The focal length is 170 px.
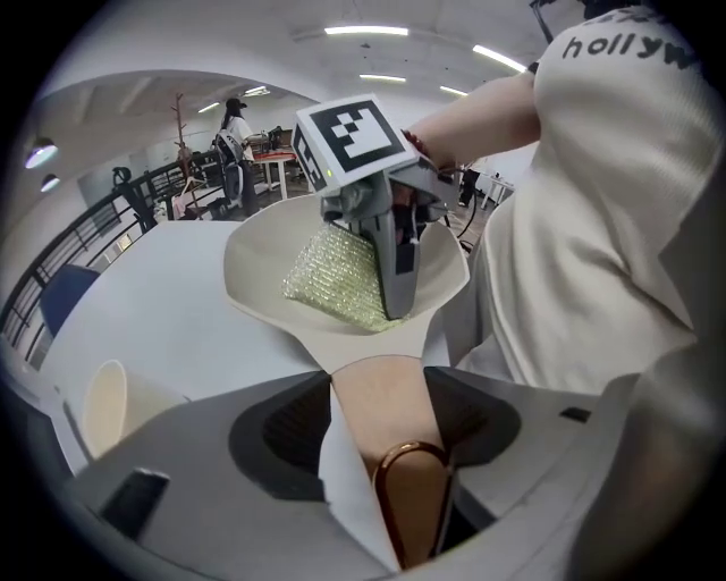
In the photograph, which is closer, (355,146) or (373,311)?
(355,146)

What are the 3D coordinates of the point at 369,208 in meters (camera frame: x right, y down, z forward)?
(-0.005, -0.061, 0.131)

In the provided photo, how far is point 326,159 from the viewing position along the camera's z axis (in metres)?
0.085

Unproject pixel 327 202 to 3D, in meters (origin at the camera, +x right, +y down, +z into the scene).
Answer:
(-0.044, -0.076, 0.146)

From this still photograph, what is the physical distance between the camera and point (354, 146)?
88 millimetres

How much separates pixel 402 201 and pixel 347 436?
224 mm

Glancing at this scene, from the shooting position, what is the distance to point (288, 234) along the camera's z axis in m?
0.298

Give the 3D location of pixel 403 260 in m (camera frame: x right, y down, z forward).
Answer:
(0.024, -0.020, 0.143)

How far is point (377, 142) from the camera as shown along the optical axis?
0.092m

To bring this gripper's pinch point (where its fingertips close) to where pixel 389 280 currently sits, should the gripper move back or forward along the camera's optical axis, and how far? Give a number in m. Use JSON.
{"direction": "forward", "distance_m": 0.037}

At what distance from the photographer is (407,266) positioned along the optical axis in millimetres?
146

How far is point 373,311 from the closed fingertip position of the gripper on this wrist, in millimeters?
54

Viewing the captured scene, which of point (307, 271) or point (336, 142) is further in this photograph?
point (307, 271)

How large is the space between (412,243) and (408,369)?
9.9 centimetres

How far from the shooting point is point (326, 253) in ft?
0.476

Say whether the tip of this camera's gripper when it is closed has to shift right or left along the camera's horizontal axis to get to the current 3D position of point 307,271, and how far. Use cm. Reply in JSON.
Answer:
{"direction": "left", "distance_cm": 6.3}

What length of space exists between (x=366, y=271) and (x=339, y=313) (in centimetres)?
4.6

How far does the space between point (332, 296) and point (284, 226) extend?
0.763ft

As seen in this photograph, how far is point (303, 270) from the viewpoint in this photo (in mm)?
134

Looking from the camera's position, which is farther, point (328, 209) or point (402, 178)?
point (328, 209)

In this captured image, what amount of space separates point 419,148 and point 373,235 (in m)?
0.109

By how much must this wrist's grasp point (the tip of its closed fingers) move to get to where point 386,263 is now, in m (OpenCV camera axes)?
(0.002, -0.071, 0.036)

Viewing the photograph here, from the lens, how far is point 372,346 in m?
0.115

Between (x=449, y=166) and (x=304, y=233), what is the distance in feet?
0.904

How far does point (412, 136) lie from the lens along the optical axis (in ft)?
0.464
